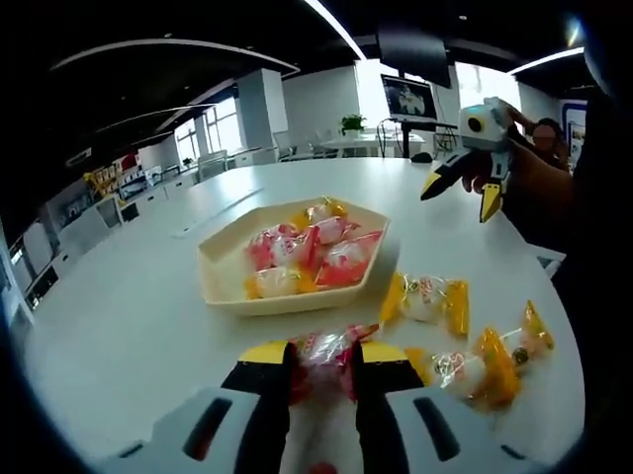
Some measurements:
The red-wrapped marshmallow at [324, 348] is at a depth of 9.4 centimetres.
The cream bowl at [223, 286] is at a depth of 18.9 centimetres.
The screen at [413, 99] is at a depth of 80.2 centimetres.
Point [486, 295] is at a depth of 13.8 centimetres.
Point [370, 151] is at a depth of 255.7 centimetres.
